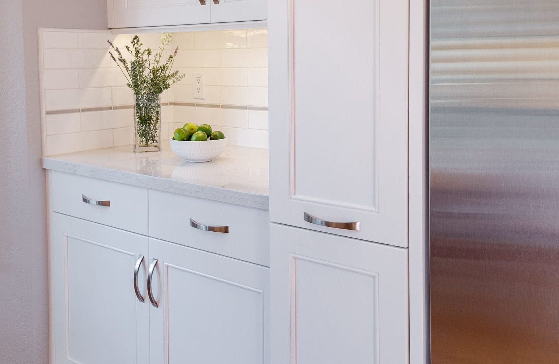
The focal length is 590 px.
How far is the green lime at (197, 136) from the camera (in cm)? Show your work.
Edges: (190, 137), (207, 137)
Actual size ~ 6.3 cm
Apparent size = 207 - 190 = 17 px
Distance from the camera = focal length * actual size / apparent size = 590 * 6.3 / 17 = 218.6 cm
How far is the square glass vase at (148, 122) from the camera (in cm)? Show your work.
Edges: (147, 93), (147, 152)
Actual size ~ 24.6 cm
Apparent size = 152 - 93 = 59 px
Distance from the camera = focal length * actual size / apparent size = 590 * 24.6 / 59 = 246.0 cm
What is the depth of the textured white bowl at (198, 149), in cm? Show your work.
Edges: (170, 145), (227, 144)
Actual size ~ 21.6 cm
Apparent size = sqrt((227 - 170)**2 + (145 - 144)**2) = 57 px
Distance from the camera = focal length * actual size / apparent size = 590 * 21.6 / 57 = 223.6 cm
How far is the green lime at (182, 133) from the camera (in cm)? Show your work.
Edges: (172, 137), (189, 137)
Actual size ~ 6.5 cm
Apparent size = 189 - 172 = 17 px
Distance from the camera = focal length * actual size / apparent size = 590 * 6.5 / 17 = 225.6 cm
